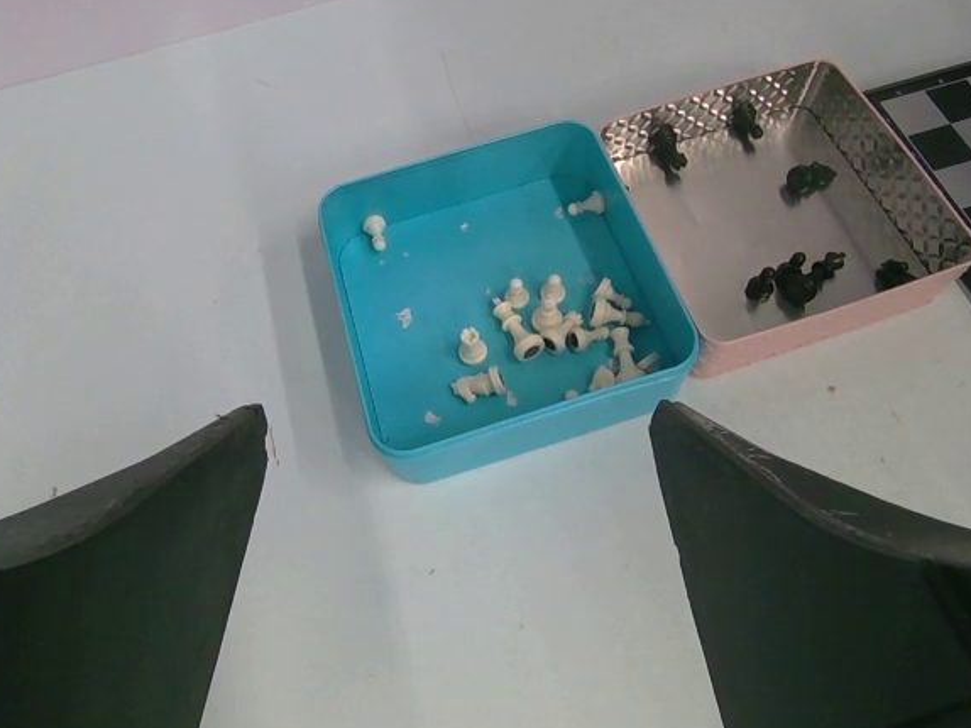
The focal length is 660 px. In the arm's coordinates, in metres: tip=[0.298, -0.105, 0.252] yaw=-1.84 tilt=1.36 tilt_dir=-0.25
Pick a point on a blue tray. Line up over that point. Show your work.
Blue tray: pixel (476, 215)
Going straight down, the gripper lands at: (508, 571)
Gap right in the image ~ -0.014 m
Gap up in the image ~ 0.236 m
Image right, in the arm's axes = (cos(yaw), sin(yaw)) = (cos(-1.84), sin(-1.84)) = (-0.266, -0.964)
Image up, in the arm's axes = (-sin(yaw), cos(yaw)) = (0.964, -0.266)
Move = gap right * image right + gap up * image up = -0.014 * (-0.266, -0.964) + 0.236 * (0.964, -0.266) = (0.231, -0.049) m
Goal = tip + move = (0.298, -0.105) + (0.231, -0.049) = (0.529, -0.154) m
Length of the move = sqrt(0.231**2 + (-0.049)**2) = 0.236 m
Lined up before moving (within 0.02 m)? 0.236 >= 0.02, so no
